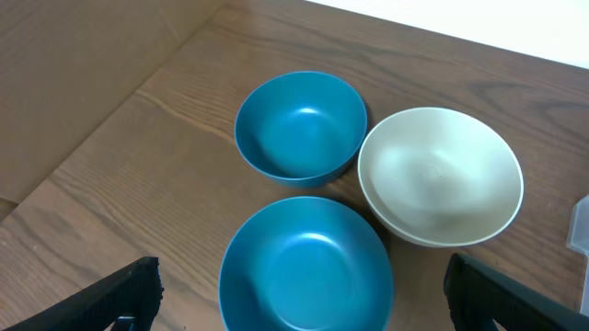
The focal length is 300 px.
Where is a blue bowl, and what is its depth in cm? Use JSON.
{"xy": [306, 276], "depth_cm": 34.1}
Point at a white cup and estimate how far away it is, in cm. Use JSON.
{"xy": [440, 170], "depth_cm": 38.9}
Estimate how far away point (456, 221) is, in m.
0.351
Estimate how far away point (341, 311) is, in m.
0.319
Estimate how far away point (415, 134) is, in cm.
38.6
